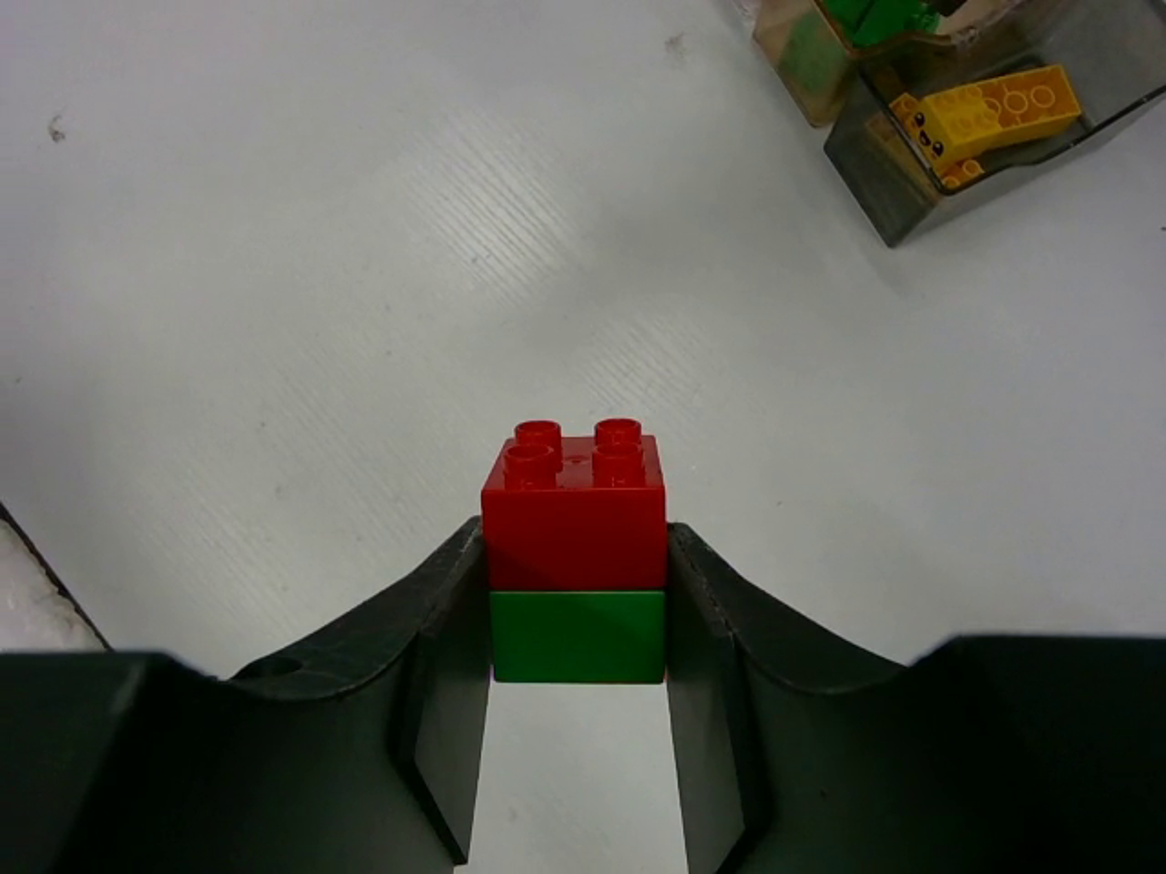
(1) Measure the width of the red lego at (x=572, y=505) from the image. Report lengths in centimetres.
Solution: The red lego at (x=572, y=505): about 3.1 centimetres.
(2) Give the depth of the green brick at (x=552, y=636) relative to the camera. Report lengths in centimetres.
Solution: I'd say 12.8 centimetres.
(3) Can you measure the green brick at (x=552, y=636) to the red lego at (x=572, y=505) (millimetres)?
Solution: That's roughly 25 millimetres.
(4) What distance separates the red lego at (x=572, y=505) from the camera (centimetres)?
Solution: The depth is 12.2 centimetres.
